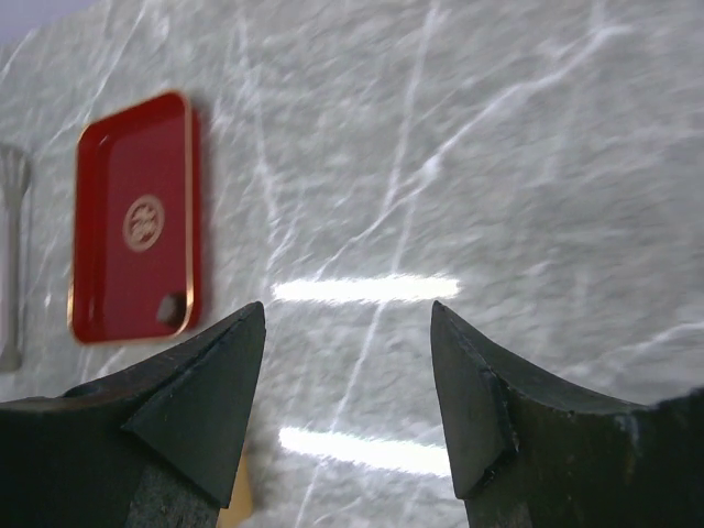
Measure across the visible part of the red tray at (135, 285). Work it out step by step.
Real size: about 23.8 cm
Opposite edges: (134, 107), (134, 339)
Apparent size = 339 - 107 = 232 px
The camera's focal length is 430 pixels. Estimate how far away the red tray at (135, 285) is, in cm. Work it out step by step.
Depth = focal length * real size / apparent size = 430 * 23.8 / 232 = 44.1 cm
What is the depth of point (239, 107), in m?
0.403
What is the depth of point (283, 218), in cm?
36.6
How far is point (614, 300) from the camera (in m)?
0.257
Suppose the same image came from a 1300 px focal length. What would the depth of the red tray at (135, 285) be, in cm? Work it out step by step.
Depth = focal length * real size / apparent size = 1300 * 23.8 / 232 = 133.4 cm
